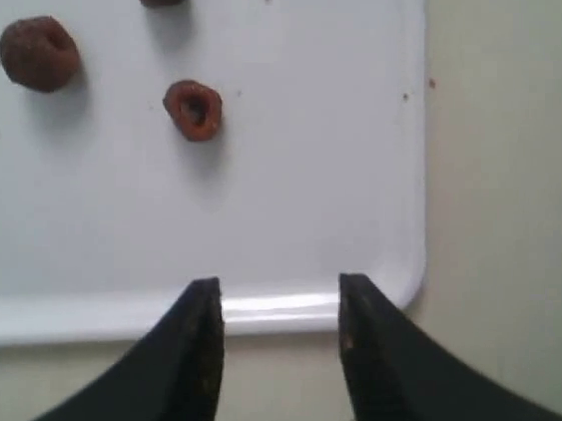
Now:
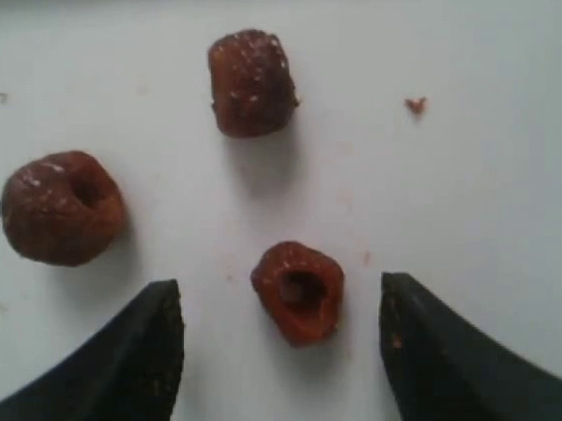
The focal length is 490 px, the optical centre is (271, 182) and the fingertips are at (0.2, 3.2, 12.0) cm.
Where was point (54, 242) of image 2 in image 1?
[35, 70]
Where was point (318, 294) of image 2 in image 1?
[205, 109]
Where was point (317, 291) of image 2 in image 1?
[204, 108]
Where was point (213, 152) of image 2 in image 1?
[137, 19]
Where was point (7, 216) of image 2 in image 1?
[3, 53]
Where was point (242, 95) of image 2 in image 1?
out of view
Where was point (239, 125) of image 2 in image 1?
out of view
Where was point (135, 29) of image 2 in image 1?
out of view
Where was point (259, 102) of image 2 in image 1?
out of view
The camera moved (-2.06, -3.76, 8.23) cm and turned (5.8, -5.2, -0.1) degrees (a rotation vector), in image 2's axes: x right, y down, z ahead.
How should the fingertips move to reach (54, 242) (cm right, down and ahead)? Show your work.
In image 1: (35, 70)
Lens distortion: small
With the camera's turn undone = (35, 70) rotated by (-5.8, 5.2, 0.1) degrees = (91, 124)
Disparity in y = 124 - 242 = -118 px
Pixels from centre = 124 - 182 = -58 px
Depth = (focal length × move down - pixels from centre × move ahead) / disparity = (490 × (-3.76) - (-58) × 8.23) / (-118) = (-1842.4 - (-477.34)) / (-118) = -1365.06 / (-118) = 11.6 cm
Right of the camera = (x - centre x) × depth / focal length = (54 - 271) × 11.6 / 490 = -5.1 cm
Down from the camera = (y - centre y) × depth / focal length = (242 - 182) × 11.6 / 490 = 1.4 cm
Offset = (right, down, depth) - fingertips = (-5.1, 1.4, 11.6) - (0.2, 3.2, 12.0) = (-5.3, -1.8, -0.4) cm
Would closing now pinch that exact spot? no
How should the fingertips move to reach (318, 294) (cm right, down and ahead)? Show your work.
In image 1: (205, 109)
Lens distortion: small
With the camera's turn undone = (205, 109) rotated by (-5.8, 5.2, 0.1) degrees = (250, 159)
Disparity in y = 159 - 294 = -135 px
Pixels from centre = 159 - 182 = -23 px
Depth = (focal length × move down - pixels from centre × move ahead) / disparity = (490 × (-3.76) - (-23) × 8.23) / (-135) = (-1842.4 - (-189.29)) / (-135) = -1653.11 / (-135) = 12.2 cm
Right of the camera = (x - centre x) × depth / focal length = (318 - 271) × 12.2 / 490 = 1.2 cm
Down from the camera = (y - centre y) × depth / focal length = (294 - 182) × 12.2 / 490 = 2.8 cm
Offset = (right, down, depth) - fingertips = (1.2, 2.8, 12.2) - (0.2, 3.2, 12.0) = (1.0, -0.4, 0.2) cm
Would closing now pinch that exact spot? yes
